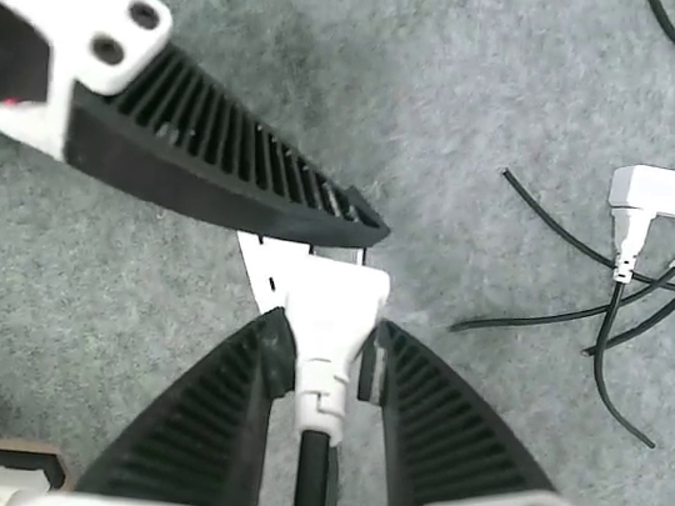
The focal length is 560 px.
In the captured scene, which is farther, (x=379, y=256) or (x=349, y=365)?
(x=379, y=256)

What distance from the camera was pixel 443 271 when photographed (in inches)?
11.17

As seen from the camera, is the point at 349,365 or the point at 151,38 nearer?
the point at 151,38

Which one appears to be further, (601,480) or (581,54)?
(601,480)

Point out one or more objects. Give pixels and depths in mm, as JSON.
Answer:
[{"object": "flat white outlet", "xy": [261, 267], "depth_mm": 247}, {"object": "boxy white plastic plug", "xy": [328, 301], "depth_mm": 125}]

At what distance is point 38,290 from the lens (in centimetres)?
24.9

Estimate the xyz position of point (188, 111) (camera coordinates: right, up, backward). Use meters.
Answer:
(-0.027, 0.026, -0.105)

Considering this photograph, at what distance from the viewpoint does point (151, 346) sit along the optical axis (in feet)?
0.864

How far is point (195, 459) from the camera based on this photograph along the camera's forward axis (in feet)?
0.287

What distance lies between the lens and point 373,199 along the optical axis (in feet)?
0.881

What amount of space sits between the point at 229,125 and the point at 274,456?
0.709 ft

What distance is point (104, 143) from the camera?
98mm

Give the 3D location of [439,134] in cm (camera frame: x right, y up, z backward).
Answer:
(4.9, 5.7, -26.9)

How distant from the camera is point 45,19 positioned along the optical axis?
0.290 feet

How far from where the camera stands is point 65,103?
0.315ft

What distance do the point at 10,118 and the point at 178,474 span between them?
76 mm

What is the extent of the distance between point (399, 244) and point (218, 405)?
0.612 ft
